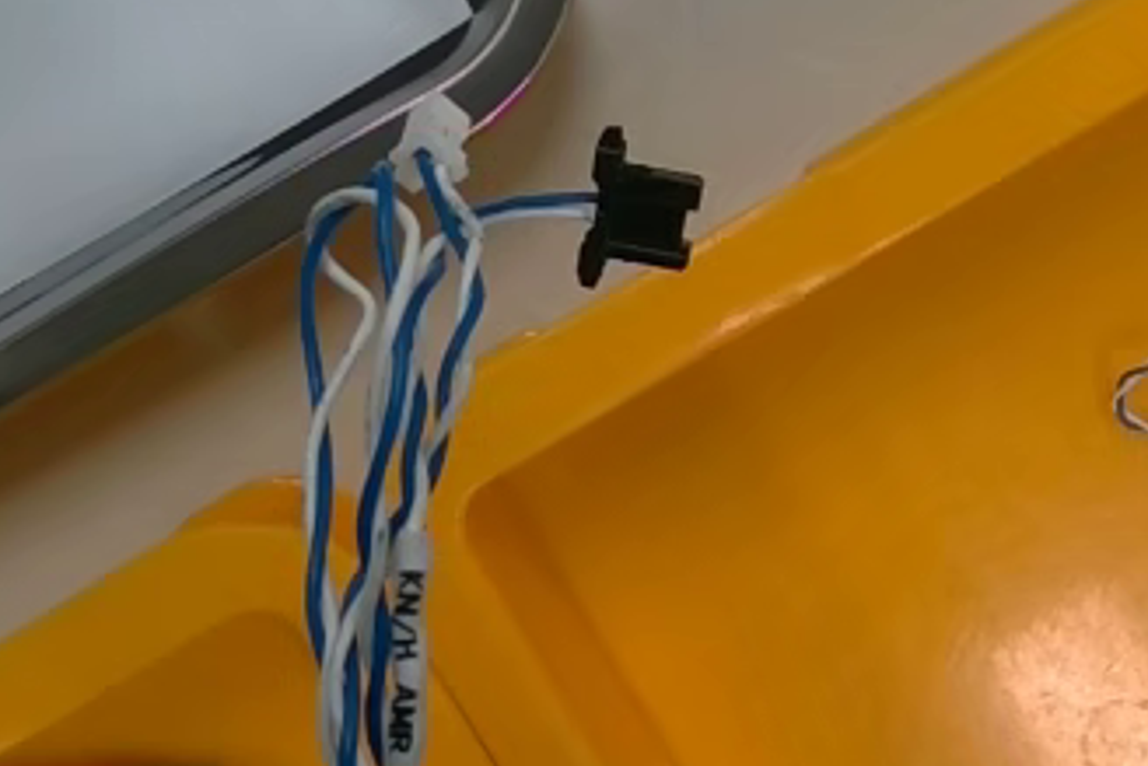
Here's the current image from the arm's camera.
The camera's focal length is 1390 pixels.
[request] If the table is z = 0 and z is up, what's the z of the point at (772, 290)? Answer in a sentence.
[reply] Measured up from the table, the point at (772, 290) is at 6.9 centimetres.
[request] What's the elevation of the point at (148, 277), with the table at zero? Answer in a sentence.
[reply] Measured up from the table, the point at (148, 277) is at 3.3 centimetres.
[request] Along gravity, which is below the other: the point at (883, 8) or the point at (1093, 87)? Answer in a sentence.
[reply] The one that's lower is the point at (883, 8).
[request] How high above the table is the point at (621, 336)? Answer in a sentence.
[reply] The point at (621, 336) is 6.8 centimetres above the table.
